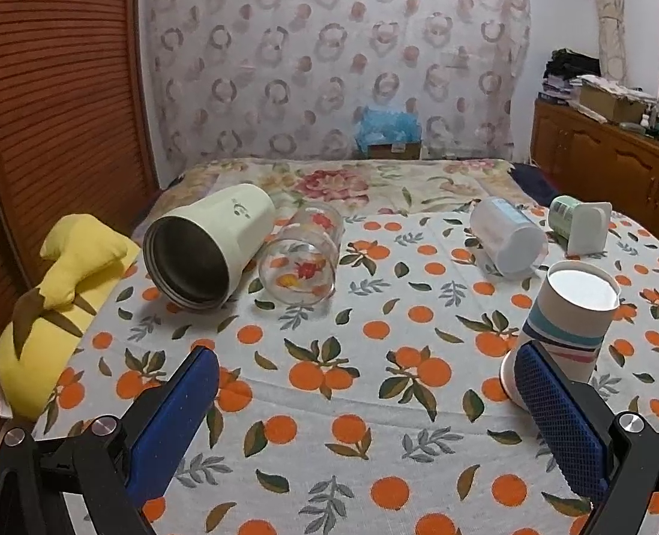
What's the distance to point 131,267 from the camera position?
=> 38 cm
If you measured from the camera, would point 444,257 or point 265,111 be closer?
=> point 444,257
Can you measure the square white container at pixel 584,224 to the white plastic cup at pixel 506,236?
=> 13 cm
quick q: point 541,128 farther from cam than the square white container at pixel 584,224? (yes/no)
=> yes
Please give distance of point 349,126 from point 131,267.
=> 194 cm
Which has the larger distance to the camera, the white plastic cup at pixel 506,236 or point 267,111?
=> point 267,111
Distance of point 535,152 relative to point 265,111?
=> 176 cm
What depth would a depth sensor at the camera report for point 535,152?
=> 208 cm
